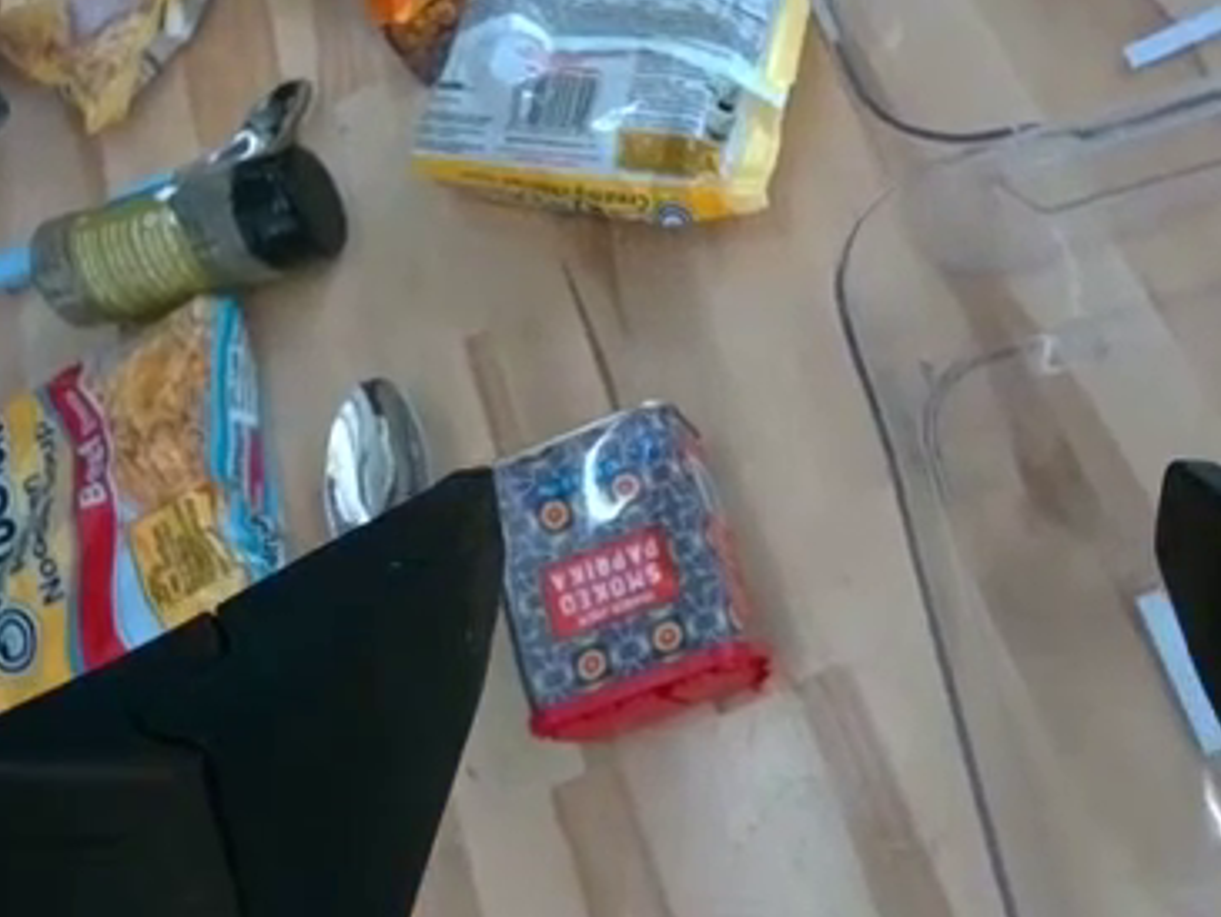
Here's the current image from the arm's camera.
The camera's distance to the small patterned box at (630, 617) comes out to 30cm.
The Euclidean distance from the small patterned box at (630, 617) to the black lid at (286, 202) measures 20cm.
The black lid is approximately 4cm in width.
